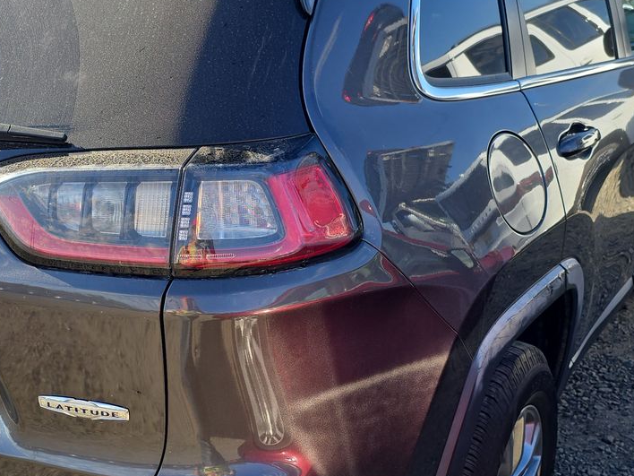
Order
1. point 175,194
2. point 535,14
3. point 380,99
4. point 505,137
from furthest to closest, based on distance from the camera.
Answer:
point 535,14
point 505,137
point 380,99
point 175,194

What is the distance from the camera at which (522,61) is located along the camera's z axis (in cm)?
271

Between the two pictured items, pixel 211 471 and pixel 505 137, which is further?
pixel 505 137

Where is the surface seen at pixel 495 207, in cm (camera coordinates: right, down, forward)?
(36, -6, 234)

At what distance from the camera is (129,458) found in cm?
178

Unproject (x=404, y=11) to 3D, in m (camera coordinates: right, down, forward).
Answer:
(0.16, -0.43, 2.20)

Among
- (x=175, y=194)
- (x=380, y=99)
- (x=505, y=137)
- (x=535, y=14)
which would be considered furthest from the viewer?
(x=535, y=14)

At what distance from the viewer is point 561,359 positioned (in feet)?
9.89

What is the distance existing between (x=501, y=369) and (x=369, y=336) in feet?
2.01

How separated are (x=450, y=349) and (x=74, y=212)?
30.4 inches

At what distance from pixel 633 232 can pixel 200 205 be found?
2305 millimetres

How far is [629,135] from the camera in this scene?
3.38 m

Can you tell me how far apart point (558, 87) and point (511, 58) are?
0.80ft

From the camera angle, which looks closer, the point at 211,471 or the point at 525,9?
the point at 211,471

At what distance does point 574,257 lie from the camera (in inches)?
114

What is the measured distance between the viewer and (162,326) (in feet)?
5.62

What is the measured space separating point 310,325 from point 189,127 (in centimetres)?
37

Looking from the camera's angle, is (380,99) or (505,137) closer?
(380,99)

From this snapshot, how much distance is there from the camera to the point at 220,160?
175 cm

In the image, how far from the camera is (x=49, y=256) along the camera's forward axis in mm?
1753

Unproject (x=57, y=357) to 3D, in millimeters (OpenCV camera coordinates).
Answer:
(-420, 193, 1783)

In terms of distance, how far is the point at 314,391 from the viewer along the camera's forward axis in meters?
1.80

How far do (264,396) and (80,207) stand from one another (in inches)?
16.3
